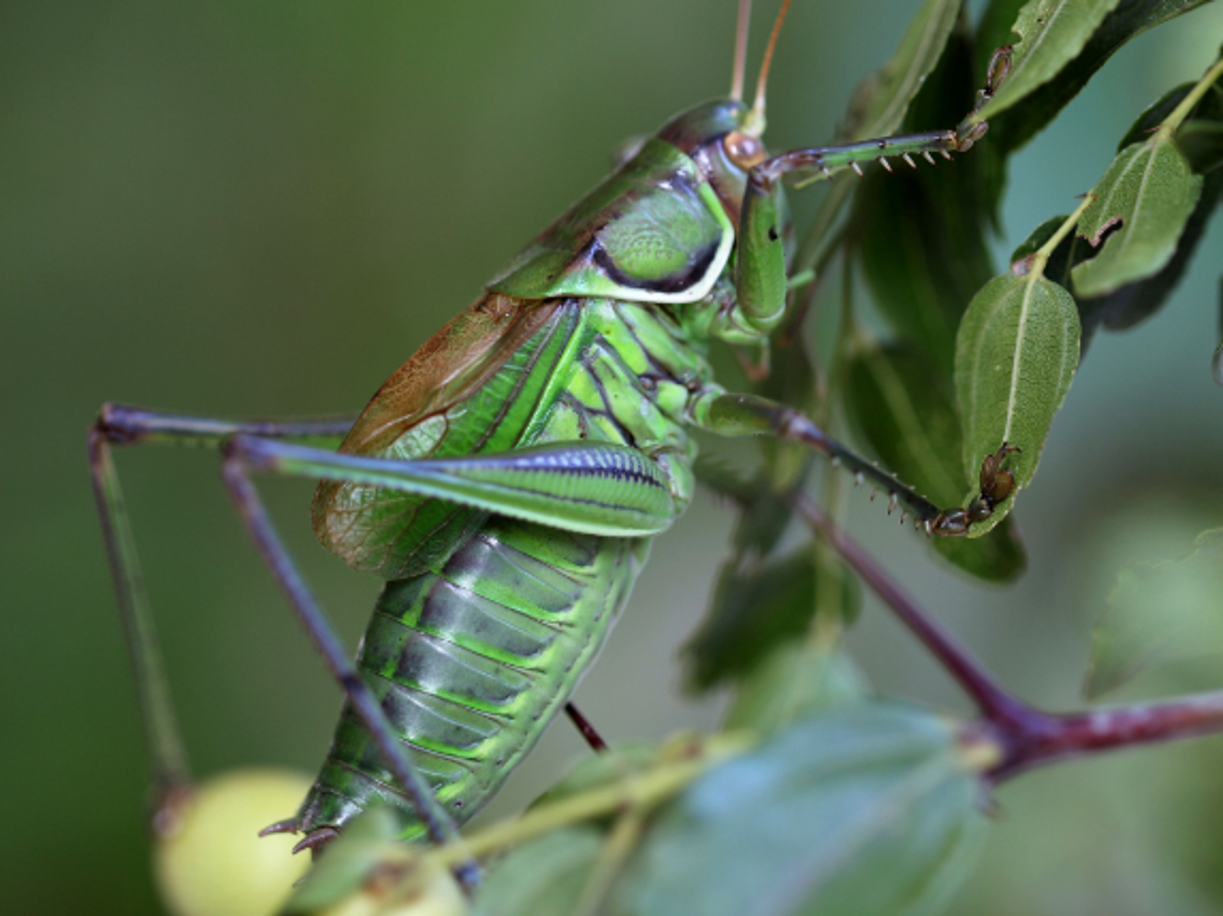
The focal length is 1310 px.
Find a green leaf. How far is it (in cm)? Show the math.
Location: (929, 218)
Opposite edges: (912, 338), (959, 30)
Size in pixels = √((959 − 912)² + (338 − 30)²) = 312 px
Physical size ≈ 1.7 cm
Distance from the camera = focal length × physical size / size in pixels = 1310 × 1.7 / 312 = 7.1 cm
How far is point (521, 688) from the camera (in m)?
0.070
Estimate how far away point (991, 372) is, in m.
0.055
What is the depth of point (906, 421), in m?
0.075
